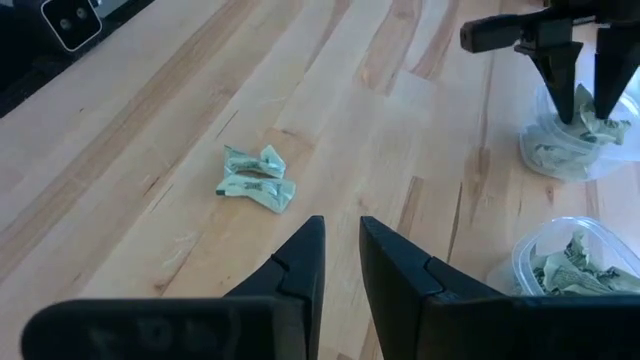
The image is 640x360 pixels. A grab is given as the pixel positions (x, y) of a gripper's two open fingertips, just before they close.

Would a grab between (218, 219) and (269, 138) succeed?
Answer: Yes

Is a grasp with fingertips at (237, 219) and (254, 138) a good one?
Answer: Yes

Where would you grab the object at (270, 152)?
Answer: [[231, 224], [269, 134]]

